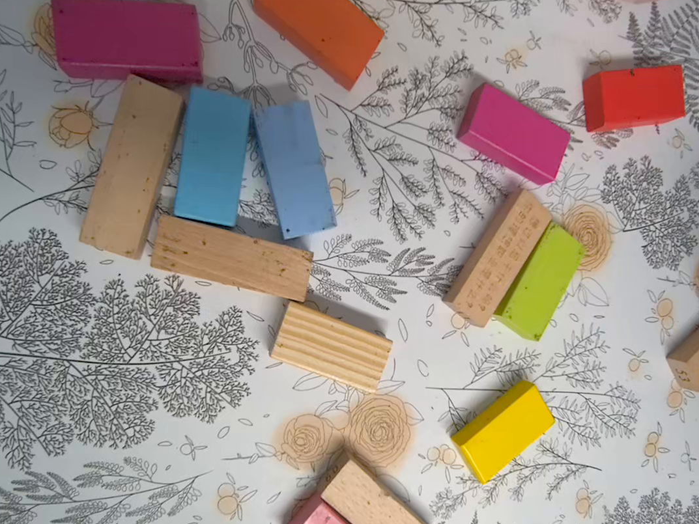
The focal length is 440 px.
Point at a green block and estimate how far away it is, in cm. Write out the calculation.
Position in the image: (529, 303)
Edge pixels: (513, 331), (570, 235)
Span in the image = √((570 − 513)² + (331 − 235)²) = 112 px
True span ≈ 6.2 cm
Distance = focal length × true span ÷ span in the image = 440 × 6.2 ÷ 112 = 24.4 cm
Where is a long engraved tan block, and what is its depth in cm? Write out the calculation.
Position in the image: (204, 252)
Edge pixels: (155, 240), (309, 276)
Span in the image = √((309 − 155)² + (276 − 240)²) = 158 px
True span ≈ 7.4 cm
Distance = focal length × true span ÷ span in the image = 440 × 7.4 ÷ 158 = 20.6 cm
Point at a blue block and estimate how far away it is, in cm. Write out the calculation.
Position in the image: (286, 122)
Edge pixels: (268, 175), (322, 163)
Span in the image = √((322 − 268)² + (175 − 163)²) = 55 px
True span ≈ 2.7 cm
Distance = focal length × true span ÷ span in the image = 440 × 2.7 ÷ 55 = 21.6 cm
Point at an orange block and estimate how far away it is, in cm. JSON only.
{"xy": [303, 8], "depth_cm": 21.3}
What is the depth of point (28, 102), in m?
0.20
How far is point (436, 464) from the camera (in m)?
0.26
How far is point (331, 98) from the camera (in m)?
0.23
